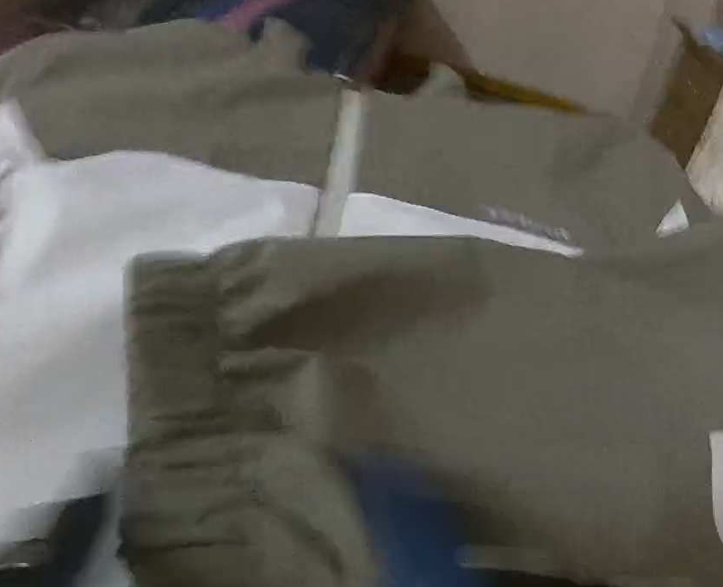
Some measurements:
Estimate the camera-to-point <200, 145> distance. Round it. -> about 10 inches
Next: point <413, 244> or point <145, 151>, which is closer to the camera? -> point <413, 244>
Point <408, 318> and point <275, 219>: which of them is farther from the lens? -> point <275, 219>
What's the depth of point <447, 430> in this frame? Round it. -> about 6 inches
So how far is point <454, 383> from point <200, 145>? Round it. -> about 7 inches
